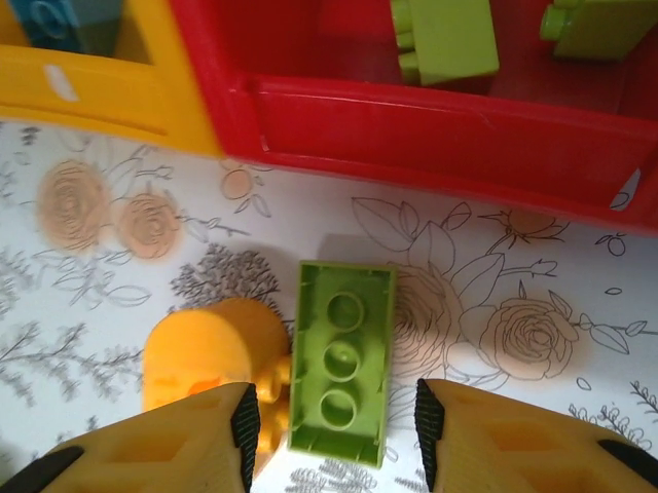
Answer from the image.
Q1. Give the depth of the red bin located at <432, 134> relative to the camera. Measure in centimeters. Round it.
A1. 9

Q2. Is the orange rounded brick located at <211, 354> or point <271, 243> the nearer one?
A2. orange rounded brick located at <211, 354>

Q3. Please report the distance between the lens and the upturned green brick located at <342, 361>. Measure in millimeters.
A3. 132

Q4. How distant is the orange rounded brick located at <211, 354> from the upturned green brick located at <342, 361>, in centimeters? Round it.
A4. 4

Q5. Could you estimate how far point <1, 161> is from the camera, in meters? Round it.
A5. 0.18

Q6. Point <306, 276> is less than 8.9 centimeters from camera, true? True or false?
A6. false

